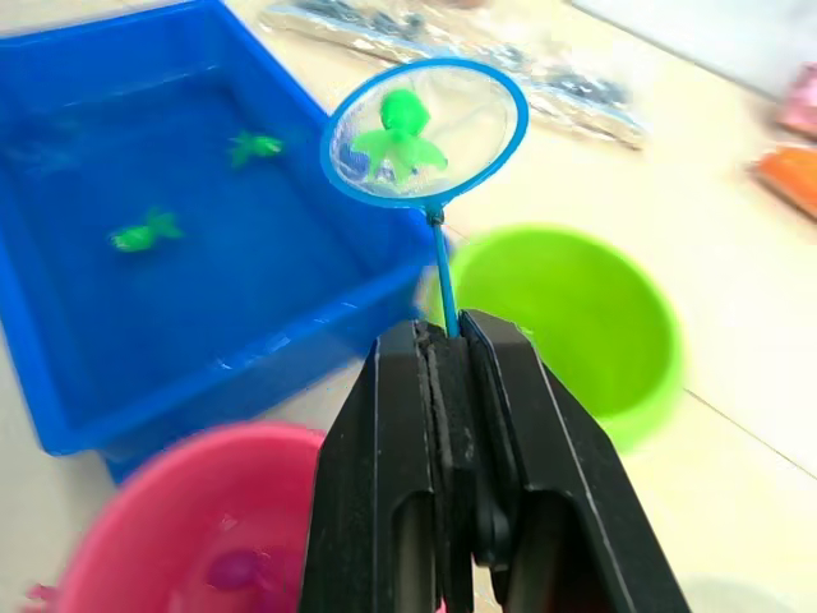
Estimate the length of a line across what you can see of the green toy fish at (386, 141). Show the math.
Physical span ~ 2.5 cm
Opposite edges: (360, 152), (424, 127)
Span in pixels = sqrt((424 - 360)**2 + (152 - 127)**2) = 69 px
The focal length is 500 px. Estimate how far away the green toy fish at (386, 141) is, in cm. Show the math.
Depth = focal length * physical span / span in pixels = 500 * 2.5 / 69 = 18.1 cm
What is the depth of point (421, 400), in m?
0.066
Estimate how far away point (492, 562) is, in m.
0.061
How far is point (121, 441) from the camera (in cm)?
20.2
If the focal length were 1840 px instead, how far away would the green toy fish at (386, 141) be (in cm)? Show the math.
Depth = focal length * physical span / span in pixels = 1840 * 2.5 / 69 = 66.7 cm
